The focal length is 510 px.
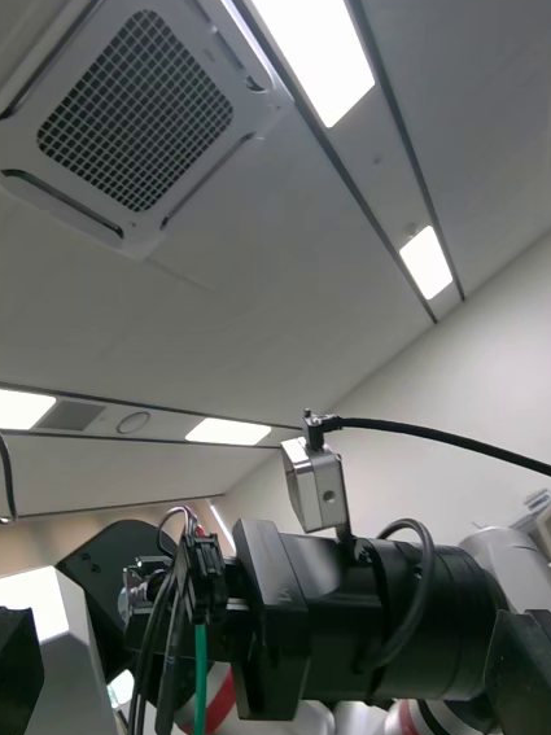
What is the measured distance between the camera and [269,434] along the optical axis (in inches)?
199.62

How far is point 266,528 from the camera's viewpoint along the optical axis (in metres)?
0.288

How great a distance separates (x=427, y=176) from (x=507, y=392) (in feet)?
8.483

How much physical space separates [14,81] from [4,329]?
1.011 meters

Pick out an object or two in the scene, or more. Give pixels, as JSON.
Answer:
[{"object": "plug", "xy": [206, 564]}]

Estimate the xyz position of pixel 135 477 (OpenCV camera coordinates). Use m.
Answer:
(-1.111, 0.877, 4.017)

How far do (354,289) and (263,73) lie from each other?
1983 mm

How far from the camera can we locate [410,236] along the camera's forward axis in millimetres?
3432

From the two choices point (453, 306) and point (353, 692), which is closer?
point (353, 692)

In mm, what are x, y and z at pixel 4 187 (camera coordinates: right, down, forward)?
(-815, -542, 1522)

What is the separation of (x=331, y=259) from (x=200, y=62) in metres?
1.635

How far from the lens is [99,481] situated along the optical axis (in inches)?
146.27

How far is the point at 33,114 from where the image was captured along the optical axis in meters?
1.408

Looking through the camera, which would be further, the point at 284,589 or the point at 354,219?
the point at 354,219

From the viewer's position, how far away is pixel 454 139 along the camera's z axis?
2.813 metres

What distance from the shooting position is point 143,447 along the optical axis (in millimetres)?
3669

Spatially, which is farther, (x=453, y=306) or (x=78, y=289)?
(x=453, y=306)

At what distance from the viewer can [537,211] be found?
4.354 m
